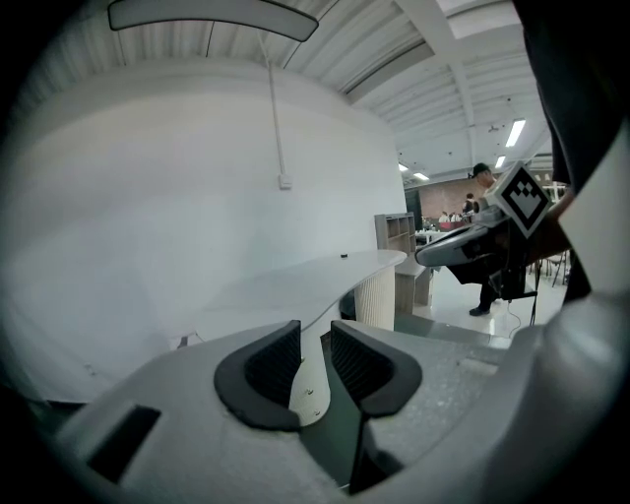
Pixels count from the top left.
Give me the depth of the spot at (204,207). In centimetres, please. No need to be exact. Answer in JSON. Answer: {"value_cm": 69}
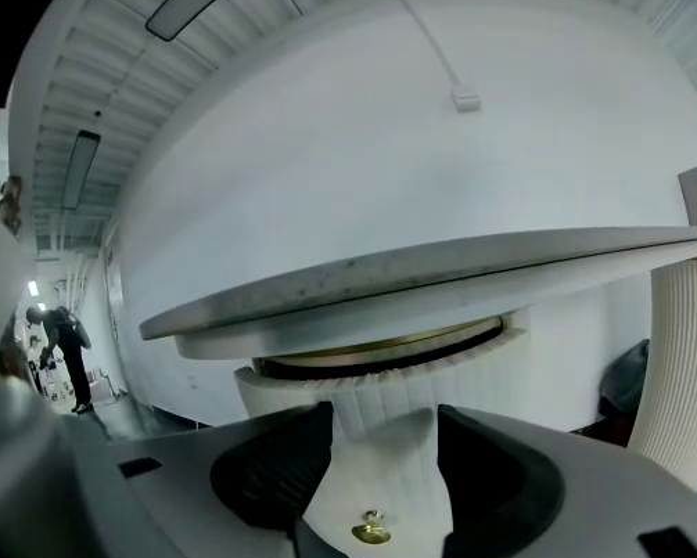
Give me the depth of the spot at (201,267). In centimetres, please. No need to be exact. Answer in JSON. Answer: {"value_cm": 98}
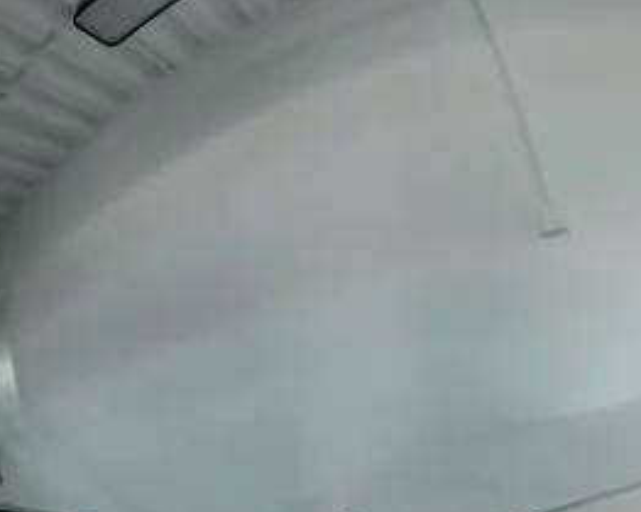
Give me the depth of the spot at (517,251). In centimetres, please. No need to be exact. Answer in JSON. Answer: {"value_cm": 98}
